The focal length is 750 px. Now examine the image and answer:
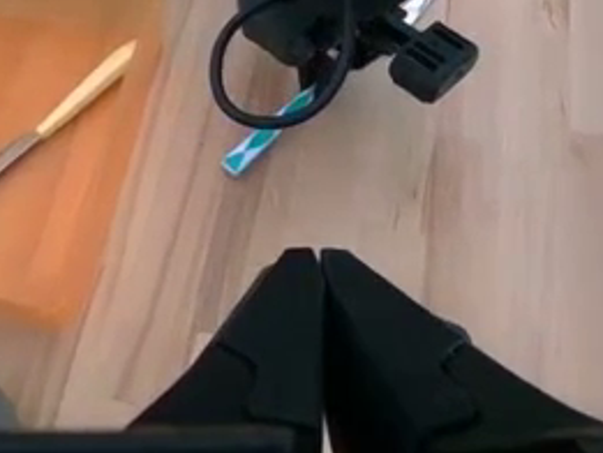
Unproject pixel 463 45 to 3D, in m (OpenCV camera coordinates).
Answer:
(0.097, -0.110, 0.453)

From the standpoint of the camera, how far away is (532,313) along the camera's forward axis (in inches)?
18.76

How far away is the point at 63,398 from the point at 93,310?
56 mm

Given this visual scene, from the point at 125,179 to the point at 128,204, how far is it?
20 millimetres

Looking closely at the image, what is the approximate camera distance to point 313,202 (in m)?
0.508

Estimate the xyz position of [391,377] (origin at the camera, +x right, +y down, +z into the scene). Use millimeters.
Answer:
(8, 14, 70)

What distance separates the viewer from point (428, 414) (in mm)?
64

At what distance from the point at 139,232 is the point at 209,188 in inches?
2.19

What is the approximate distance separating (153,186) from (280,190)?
0.088 metres

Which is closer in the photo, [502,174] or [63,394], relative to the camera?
[63,394]

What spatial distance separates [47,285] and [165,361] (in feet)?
0.311

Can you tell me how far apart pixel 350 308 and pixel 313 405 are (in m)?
0.022

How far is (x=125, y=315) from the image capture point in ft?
1.554

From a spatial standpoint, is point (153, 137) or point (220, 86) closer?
point (220, 86)

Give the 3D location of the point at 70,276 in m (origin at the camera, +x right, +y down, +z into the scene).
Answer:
(-0.151, 0.032, 0.483)

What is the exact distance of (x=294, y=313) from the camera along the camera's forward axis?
8.3 centimetres

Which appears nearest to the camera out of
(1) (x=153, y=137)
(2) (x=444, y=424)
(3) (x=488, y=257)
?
(2) (x=444, y=424)

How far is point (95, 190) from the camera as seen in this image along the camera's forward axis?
509mm

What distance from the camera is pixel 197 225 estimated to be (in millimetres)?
500

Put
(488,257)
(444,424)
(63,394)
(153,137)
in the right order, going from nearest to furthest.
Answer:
(444,424) → (63,394) → (488,257) → (153,137)

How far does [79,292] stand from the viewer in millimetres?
479

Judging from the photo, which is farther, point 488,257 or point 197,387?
point 488,257

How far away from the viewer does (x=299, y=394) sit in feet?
0.220
